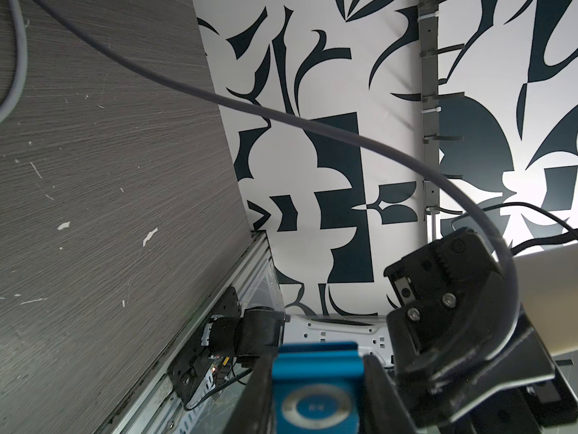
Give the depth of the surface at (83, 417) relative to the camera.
0.328 m or so.
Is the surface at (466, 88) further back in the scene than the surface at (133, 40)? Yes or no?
yes
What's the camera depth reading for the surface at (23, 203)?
The depth is 0.290 m.
